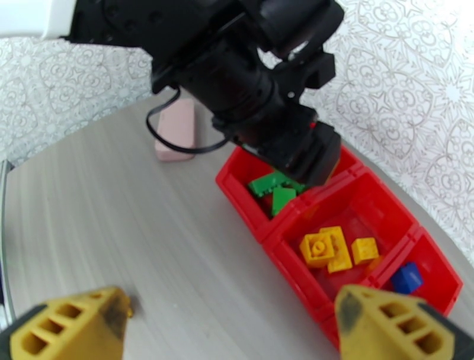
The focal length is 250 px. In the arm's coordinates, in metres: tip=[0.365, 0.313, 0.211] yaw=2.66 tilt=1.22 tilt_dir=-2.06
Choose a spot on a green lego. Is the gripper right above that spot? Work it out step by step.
Green lego: pixel (280, 196)
Spot straight below the gripper: (235, 343)
Error right in the image ≈ 0.061 m
Error up in the image ≈ 0.188 m
Image right, in the arm's axes = (cos(yaw), sin(yaw)) = (cos(2.66), sin(2.66)) = (-0.886, 0.463)
Image up, in the arm's axes = (-sin(yaw), cos(yaw)) = (-0.463, -0.886)
Move = error right × image right + error up × image up = 0.061 × (-0.886, 0.463) + 0.188 × (-0.463, -0.886) = (-0.141, -0.138) m
New position = tip + move = (0.365, 0.313) + (-0.141, -0.138) = (0.224, 0.175) m
Distance to move = √((-0.141)² + (-0.138)²) = 0.197 m
Lined up (within 0.02 m)? 0.197 ≥ 0.02, so no
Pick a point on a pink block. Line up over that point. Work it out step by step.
Pink block: pixel (176, 125)
Spot straight below the gripper: (235, 343)
Error right in the image ≈ -0.108 m
Error up in the image ≈ 0.351 m
Image right, in the arm's axes = (cos(yaw), sin(yaw)) = (cos(2.66), sin(2.66)) = (-0.886, 0.463)
Image up, in the arm's axes = (-sin(yaw), cos(yaw)) = (-0.463, -0.886)
Move = error right × image right + error up × image up = -0.108 × (-0.886, 0.463) + 0.351 × (-0.463, -0.886) = (-0.067, -0.361) m
New position = tip + move = (0.365, 0.313) + (-0.067, -0.361) = (0.298, -0.048) m
Distance to move = √((-0.067)² + (-0.361)²) = 0.367 m
Lined up already (within 0.02 m)? 0.367 ≥ 0.02, so no
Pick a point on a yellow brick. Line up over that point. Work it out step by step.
Yellow brick: pixel (364, 249)
Spot straight below the gripper: (235, 343)
Error right in the image ≈ 0.175 m
Error up in the image ≈ 0.105 m
Image right, in the arm's axes = (cos(yaw), sin(yaw)) = (cos(2.66), sin(2.66)) = (-0.886, 0.463)
Image up, in the arm's axes = (-sin(yaw), cos(yaw)) = (-0.463, -0.886)
Move = error right × image right + error up × image up = 0.175 × (-0.886, 0.463) + 0.105 × (-0.463, -0.886) = (-0.204, -0.012) m
New position = tip + move = (0.365, 0.313) + (-0.204, -0.012) = (0.161, 0.301) m
Distance to move = √((-0.204)² + (-0.012)²) = 0.204 m
Lined up already (within 0.02 m)? 0.204 ≥ 0.02, so no
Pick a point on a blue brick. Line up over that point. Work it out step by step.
Blue brick: pixel (407, 280)
Spot straight below the gripper: (235, 343)
Error right in the image ≈ 0.228 m
Error up in the image ≈ 0.043 m
Image right, in the arm's axes = (cos(yaw), sin(yaw)) = (cos(2.66), sin(2.66)) = (-0.886, 0.463)
Image up, in the arm's axes = (-sin(yaw), cos(yaw)) = (-0.463, -0.886)
Move = error right × image right + error up × image up = 0.228 × (-0.886, 0.463) + 0.043 × (-0.463, -0.886) = (-0.222, 0.067) m
New position = tip + move = (0.365, 0.313) + (-0.222, 0.067) = (0.143, 0.380) m
Distance to move = √((-0.222)² + 0.067²) = 0.232 m
Lined up already (within 0.02 m)? 0.232 ≥ 0.02, so no
